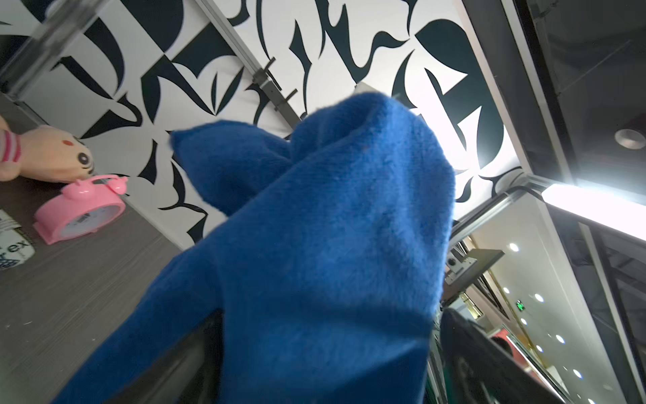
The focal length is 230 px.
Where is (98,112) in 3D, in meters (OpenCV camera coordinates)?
(-0.581, -0.194, 0.566)

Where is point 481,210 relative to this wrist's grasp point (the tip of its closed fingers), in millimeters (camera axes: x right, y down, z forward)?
(499, -3, 644)

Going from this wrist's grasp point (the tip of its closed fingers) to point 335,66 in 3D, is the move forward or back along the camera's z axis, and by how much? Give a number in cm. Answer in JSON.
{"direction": "forward", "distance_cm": 49.7}

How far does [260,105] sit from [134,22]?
0.317 metres

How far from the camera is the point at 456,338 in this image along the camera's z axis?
83 millimetres

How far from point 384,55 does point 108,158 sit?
2.553ft

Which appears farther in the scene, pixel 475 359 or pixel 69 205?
pixel 69 205

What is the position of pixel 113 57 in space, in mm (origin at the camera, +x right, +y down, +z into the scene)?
(-514, -305, 535)

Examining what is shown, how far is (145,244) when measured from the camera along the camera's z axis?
21.40 inches

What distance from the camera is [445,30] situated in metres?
0.589

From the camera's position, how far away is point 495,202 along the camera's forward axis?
72.9 cm

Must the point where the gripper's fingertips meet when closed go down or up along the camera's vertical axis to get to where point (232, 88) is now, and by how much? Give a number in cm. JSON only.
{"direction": "up", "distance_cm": 30.6}

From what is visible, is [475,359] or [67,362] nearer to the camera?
[475,359]

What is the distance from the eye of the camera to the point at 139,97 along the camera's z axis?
56.6 centimetres

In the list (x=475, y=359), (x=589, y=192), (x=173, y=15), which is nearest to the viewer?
(x=475, y=359)

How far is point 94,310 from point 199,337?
504 mm

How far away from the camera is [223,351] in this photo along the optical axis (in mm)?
88

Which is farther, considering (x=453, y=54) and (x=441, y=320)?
(x=453, y=54)

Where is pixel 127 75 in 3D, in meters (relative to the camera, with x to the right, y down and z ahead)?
(-0.493, -0.272, 0.549)

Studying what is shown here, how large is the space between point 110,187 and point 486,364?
0.588m

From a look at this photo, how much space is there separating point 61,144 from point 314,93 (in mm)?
526

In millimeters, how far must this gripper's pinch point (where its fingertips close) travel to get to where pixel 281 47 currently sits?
628

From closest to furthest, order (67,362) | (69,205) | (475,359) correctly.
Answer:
(475,359) → (67,362) → (69,205)

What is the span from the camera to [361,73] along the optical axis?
603mm

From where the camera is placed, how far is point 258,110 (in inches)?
23.67

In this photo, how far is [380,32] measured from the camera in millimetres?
578

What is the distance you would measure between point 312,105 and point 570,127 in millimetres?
1738
